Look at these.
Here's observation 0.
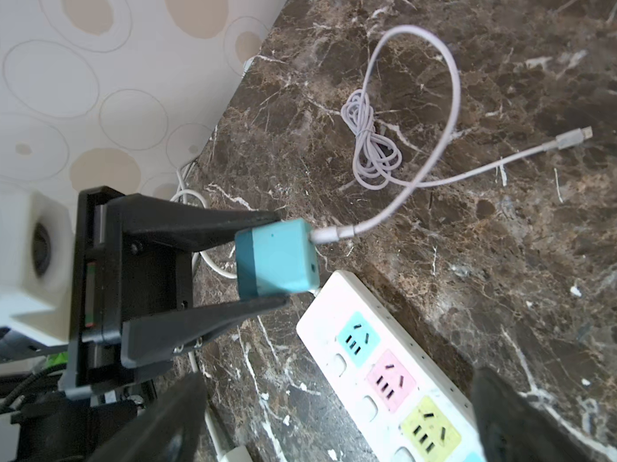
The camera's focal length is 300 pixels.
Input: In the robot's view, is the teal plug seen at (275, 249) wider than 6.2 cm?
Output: no
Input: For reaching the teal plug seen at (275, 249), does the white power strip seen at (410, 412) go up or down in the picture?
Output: up
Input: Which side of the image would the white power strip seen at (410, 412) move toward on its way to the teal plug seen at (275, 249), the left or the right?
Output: left
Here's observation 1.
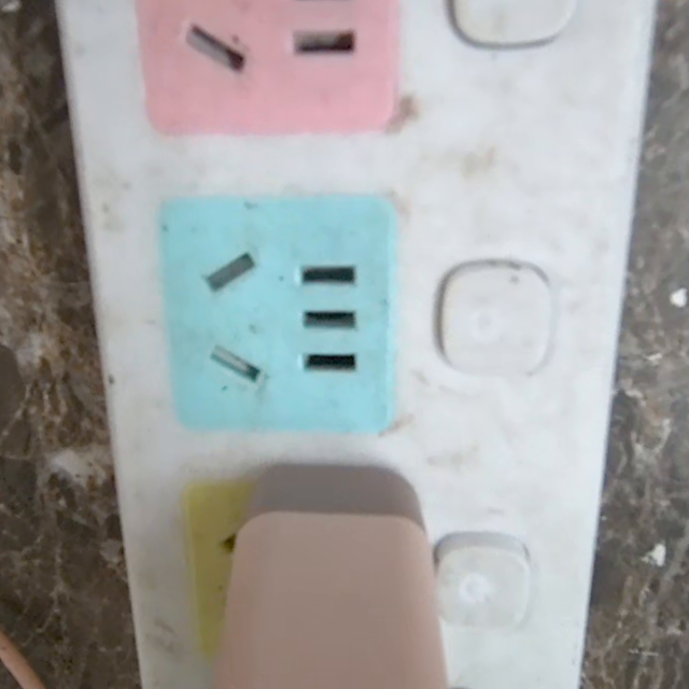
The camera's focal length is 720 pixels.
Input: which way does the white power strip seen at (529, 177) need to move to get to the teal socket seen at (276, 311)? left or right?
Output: left
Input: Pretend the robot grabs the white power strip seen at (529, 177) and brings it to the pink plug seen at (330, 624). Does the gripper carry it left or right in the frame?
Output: left
